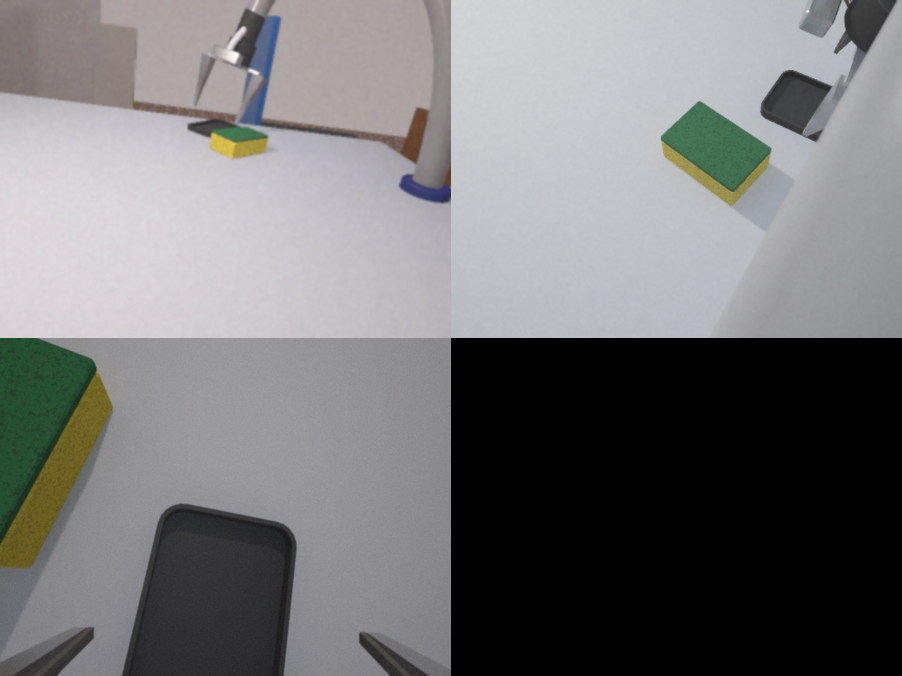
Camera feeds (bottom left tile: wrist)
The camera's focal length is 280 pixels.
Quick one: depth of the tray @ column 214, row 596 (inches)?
6.0 inches
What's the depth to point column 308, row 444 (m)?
0.185 metres
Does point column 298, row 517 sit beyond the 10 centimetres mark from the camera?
Yes
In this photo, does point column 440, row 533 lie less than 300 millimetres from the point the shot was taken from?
Yes
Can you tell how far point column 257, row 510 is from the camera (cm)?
16.9 centimetres
